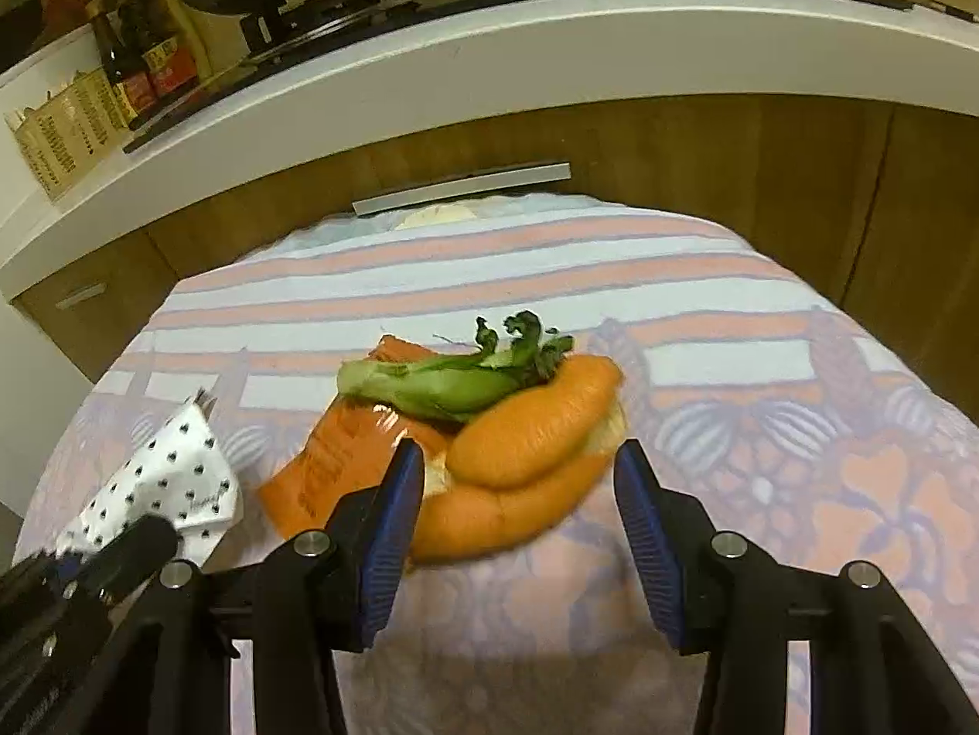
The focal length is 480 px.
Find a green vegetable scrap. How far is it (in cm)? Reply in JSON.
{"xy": [448, 378], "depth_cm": 16.7}
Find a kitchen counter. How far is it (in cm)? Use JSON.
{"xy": [602, 46], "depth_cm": 20.8}
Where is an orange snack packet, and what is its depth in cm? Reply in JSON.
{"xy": [339, 463], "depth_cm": 17.0}
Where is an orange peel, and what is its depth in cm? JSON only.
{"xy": [525, 456], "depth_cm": 13.6}
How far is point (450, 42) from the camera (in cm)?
21.0
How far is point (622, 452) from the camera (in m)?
0.114
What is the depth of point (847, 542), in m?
0.125
